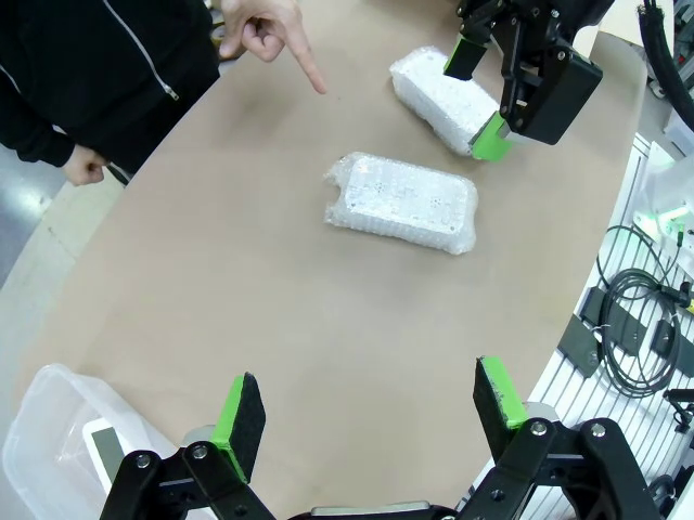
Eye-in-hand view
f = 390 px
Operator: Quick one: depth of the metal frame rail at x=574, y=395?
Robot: about 562 mm
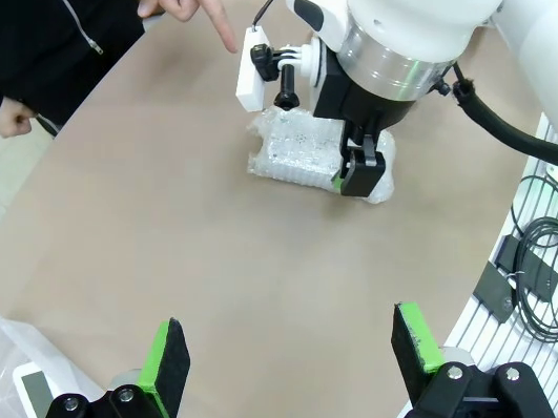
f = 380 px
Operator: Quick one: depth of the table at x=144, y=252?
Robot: about 450 mm
